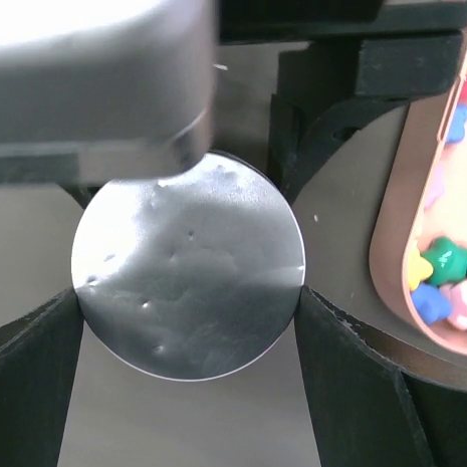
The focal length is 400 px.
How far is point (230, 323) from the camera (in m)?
0.136
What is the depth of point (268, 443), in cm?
21.6
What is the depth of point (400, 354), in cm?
9.2
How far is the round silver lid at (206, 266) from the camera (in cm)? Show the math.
Actual size ≈ 8.0 cm
Edges: (80, 304), (301, 239)
Size in the image = √((301 − 80)² + (304 − 239)²) = 230 px
Distance from the camera = focal length × actual size / size in the image = 400 × 8.0 / 230 = 13.9 cm
